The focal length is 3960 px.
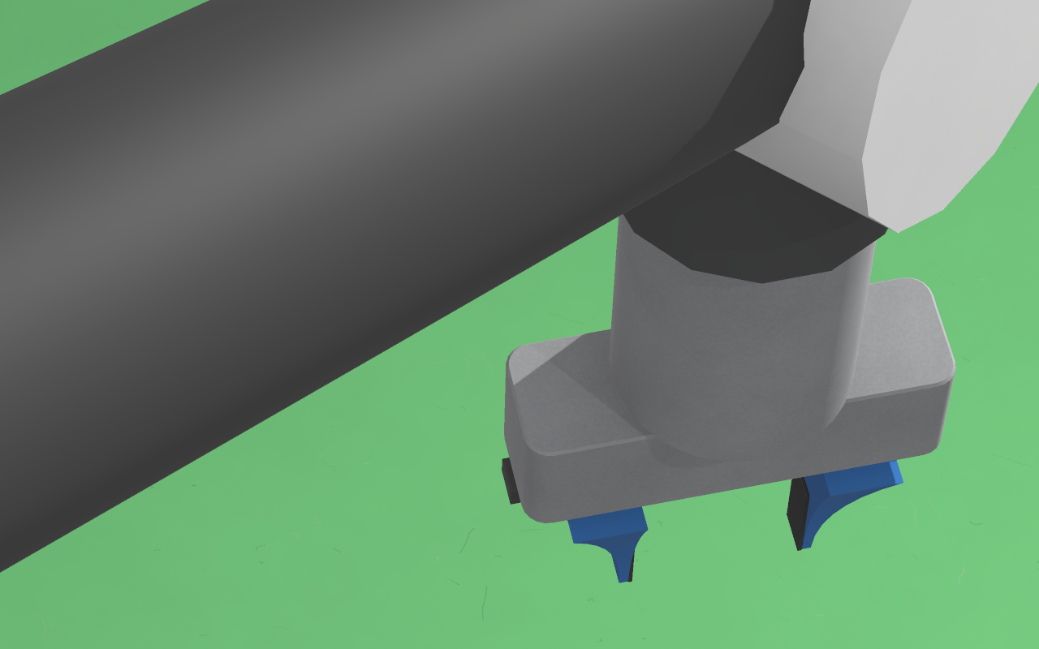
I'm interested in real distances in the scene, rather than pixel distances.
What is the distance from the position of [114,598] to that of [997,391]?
538 mm

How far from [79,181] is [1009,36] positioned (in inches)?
8.69

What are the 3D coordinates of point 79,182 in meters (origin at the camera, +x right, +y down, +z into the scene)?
(-0.062, -0.020, 0.559)

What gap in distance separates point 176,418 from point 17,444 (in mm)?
33

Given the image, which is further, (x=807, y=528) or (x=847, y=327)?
(x=807, y=528)

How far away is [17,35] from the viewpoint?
256.1 cm

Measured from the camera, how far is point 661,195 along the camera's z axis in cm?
75.4

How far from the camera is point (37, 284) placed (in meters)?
0.55

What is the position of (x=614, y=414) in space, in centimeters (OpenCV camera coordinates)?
(2.0, 1.9, 84.0)

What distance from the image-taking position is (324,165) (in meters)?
0.59

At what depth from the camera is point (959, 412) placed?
234.4 centimetres

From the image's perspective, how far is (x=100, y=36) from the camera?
256.1 cm

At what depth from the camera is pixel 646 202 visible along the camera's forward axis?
2.490 ft

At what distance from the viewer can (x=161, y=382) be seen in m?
0.56

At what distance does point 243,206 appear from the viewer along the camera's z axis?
57.4 cm

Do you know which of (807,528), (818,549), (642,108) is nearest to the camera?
(642,108)

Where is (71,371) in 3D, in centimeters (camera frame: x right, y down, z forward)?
(-6.2, 0.7, 54.6)

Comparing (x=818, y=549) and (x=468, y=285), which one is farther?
(x=818, y=549)

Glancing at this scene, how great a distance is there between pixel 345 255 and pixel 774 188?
6.55 inches

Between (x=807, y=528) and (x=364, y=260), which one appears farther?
(x=807, y=528)

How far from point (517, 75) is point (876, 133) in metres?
0.09

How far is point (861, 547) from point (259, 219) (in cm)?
172.1

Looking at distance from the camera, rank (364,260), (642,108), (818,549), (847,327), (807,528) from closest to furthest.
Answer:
1. (364,260)
2. (642,108)
3. (847,327)
4. (807,528)
5. (818,549)
